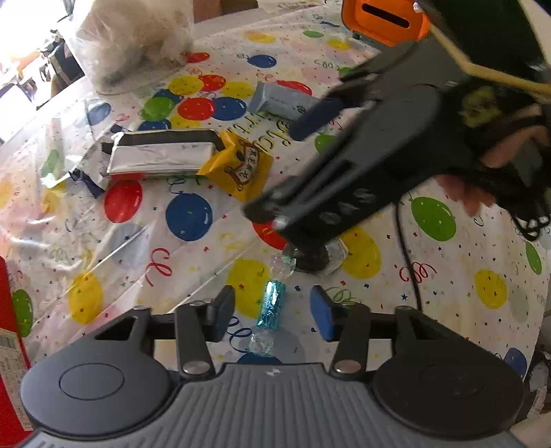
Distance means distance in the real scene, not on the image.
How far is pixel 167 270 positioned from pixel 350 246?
0.14m

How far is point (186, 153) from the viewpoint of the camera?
205mm

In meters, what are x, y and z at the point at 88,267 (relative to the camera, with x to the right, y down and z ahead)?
(-0.157, 0.032, 0.178)

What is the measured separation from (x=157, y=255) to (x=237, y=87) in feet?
0.75

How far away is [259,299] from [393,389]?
13.4 cm

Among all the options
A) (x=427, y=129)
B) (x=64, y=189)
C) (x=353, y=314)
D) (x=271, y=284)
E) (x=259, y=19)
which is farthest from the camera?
(x=259, y=19)

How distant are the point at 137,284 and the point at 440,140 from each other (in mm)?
204

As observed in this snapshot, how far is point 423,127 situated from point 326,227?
5.2cm

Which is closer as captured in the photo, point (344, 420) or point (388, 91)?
point (344, 420)

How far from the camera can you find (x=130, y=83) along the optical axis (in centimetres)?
29.7

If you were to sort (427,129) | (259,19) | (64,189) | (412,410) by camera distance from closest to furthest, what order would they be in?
(412,410) → (427,129) → (64,189) → (259,19)

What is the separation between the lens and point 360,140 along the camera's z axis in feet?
0.31

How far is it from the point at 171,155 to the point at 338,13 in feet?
1.85

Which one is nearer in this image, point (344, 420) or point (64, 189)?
point (344, 420)

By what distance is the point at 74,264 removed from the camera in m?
0.18

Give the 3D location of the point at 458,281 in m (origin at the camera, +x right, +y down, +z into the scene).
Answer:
(0.164, 0.045, 0.181)

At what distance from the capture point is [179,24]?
0.26m

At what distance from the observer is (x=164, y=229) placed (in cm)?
19.6

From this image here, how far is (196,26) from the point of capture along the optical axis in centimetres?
41.6

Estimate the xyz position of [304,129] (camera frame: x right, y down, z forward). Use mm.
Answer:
(24, -75, 183)

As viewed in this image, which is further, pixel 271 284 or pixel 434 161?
pixel 271 284

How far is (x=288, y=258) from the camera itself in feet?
0.62

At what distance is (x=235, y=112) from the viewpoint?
0.26 m
